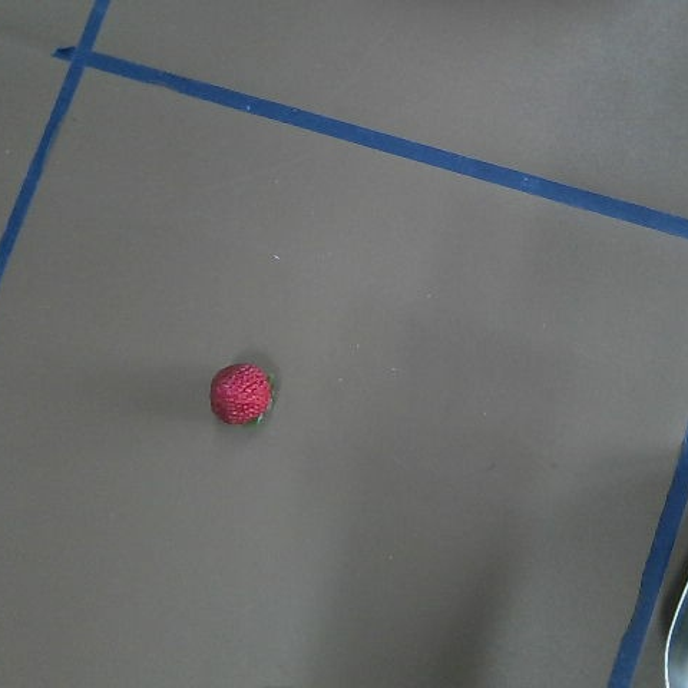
Q: How wide is the strawberry, so I know how far to open the claw?
A: 3.1 cm, roughly.
Q: depth of the strawberry
A: 33.8 cm, roughly.
